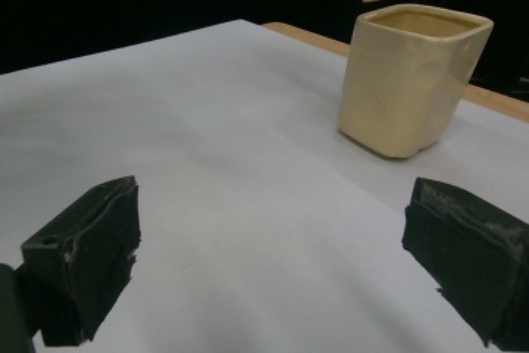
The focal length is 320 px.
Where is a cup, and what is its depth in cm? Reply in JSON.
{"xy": [418, 41], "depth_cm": 22.0}
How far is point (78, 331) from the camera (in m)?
0.07
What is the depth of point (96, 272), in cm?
7.0
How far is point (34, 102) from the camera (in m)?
0.40
